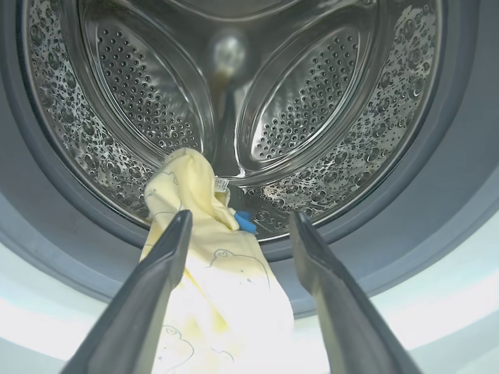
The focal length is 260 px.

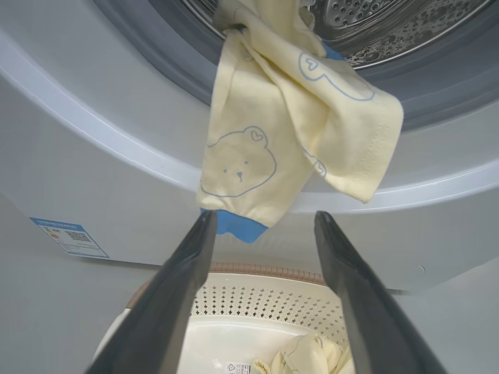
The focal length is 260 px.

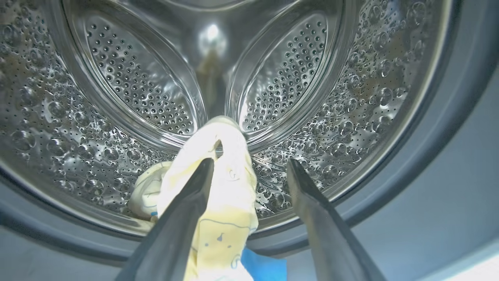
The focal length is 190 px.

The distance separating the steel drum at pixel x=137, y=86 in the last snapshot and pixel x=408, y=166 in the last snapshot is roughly 43.0 cm.
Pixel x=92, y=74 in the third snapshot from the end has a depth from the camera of 40.6 cm.
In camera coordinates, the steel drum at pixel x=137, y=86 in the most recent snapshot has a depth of 37.5 cm.
